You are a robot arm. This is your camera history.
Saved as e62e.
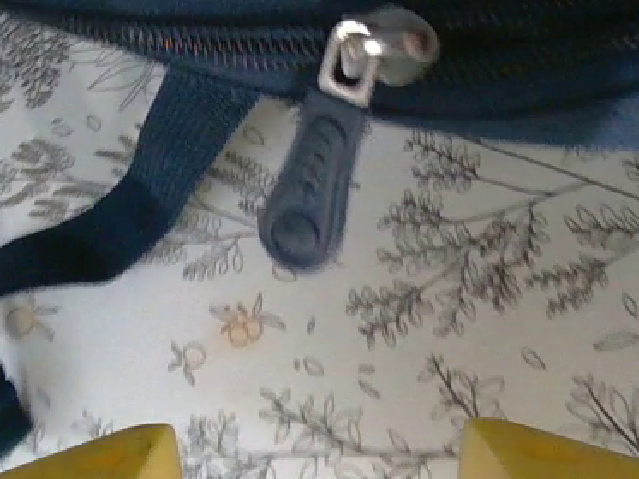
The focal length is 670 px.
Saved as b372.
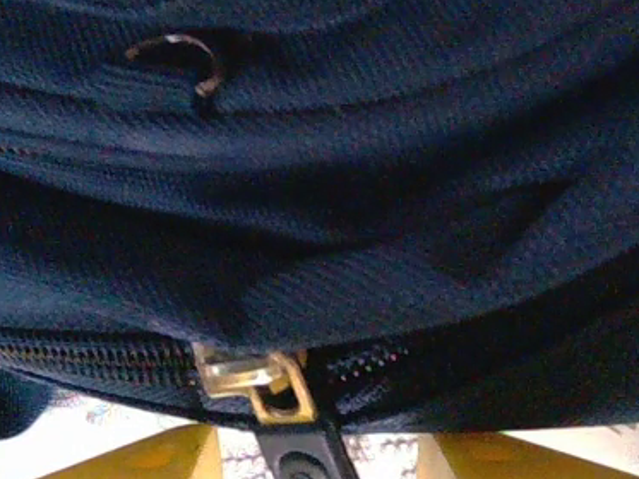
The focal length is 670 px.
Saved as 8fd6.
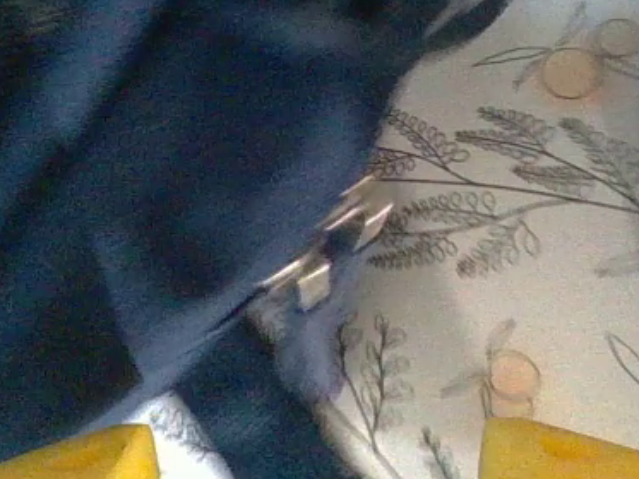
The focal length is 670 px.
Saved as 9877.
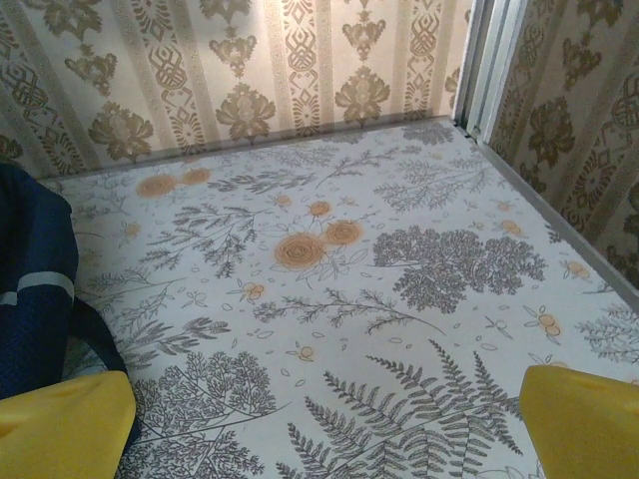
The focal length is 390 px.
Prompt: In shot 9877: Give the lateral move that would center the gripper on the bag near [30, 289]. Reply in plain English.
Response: 0.173 meters left or so.

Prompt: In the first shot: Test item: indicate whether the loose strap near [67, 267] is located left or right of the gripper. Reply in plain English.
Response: Hmm, left.

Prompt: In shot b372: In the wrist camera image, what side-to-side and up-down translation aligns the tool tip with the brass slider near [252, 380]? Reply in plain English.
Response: 0.008 meters left and 0.020 meters up should do it.

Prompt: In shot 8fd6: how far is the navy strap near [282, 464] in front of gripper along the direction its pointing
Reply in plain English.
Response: Looks like 0.032 meters.

